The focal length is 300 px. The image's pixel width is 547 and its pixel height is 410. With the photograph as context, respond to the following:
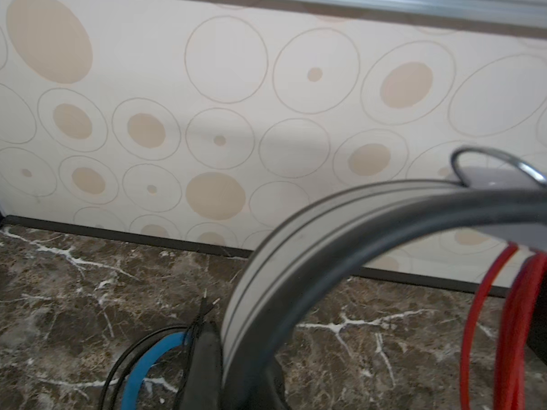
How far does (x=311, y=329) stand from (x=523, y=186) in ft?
1.531

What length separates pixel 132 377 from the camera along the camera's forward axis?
36.4cm

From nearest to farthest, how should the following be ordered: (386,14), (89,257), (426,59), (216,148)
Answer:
(386,14) → (426,59) → (216,148) → (89,257)

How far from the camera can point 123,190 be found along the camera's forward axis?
0.503 metres

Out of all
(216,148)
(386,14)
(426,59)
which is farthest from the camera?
(216,148)

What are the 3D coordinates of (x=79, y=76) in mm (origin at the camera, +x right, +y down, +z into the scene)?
(-260, -161, 362)

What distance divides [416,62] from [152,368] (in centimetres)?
48.7

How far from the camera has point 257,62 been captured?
1.192ft

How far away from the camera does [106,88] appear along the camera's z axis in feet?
1.230

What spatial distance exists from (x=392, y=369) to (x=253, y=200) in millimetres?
310

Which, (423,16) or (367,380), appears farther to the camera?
(367,380)

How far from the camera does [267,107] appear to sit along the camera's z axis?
1.337 ft

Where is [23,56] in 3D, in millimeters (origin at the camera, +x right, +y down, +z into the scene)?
(-326, -181, 337)

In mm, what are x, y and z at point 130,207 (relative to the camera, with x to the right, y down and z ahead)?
(-267, 4, 531)

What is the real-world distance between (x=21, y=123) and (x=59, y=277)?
238 mm

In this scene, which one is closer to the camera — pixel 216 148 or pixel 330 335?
pixel 216 148

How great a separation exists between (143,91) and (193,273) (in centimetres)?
29.3

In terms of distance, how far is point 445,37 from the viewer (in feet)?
1.169

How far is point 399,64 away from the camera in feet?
1.231

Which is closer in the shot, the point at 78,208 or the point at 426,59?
the point at 426,59

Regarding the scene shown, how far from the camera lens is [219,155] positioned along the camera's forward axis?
0.461 meters

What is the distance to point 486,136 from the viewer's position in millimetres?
447

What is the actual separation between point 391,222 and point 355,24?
0.338 metres
